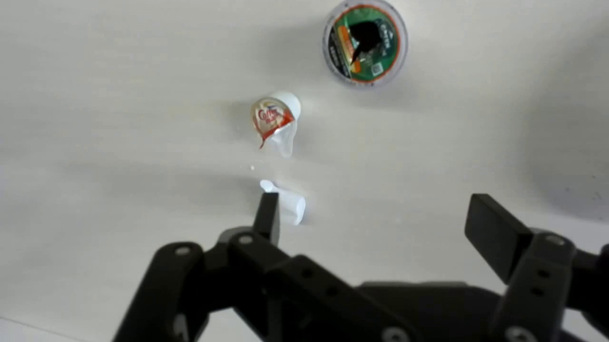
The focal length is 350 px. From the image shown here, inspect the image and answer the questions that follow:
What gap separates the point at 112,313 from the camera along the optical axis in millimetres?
509

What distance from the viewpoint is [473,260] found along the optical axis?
1.017ft

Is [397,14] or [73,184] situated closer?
[397,14]

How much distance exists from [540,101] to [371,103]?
0.363 ft

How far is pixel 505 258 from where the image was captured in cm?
13.1

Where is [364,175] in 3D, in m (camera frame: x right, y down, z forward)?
(0.048, 0.003, 0.292)

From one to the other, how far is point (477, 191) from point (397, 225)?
0.071m

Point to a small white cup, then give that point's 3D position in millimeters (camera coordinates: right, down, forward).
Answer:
(292, 205), at (-13, 29, 303)

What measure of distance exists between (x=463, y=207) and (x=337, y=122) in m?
0.125

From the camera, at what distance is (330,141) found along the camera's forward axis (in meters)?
0.283

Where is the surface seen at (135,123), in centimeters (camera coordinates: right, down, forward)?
(-15.9, -4.5, 32.2)

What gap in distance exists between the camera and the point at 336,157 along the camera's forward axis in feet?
0.951

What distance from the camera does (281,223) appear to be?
1.118 ft

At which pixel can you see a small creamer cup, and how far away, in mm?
(273, 116), 248 mm

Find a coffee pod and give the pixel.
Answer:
(365, 47)

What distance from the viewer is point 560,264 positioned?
96 mm

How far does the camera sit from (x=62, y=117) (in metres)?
0.341

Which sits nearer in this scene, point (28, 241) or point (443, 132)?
point (443, 132)

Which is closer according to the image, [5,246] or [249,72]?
[249,72]

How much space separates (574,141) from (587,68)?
1.97 inches
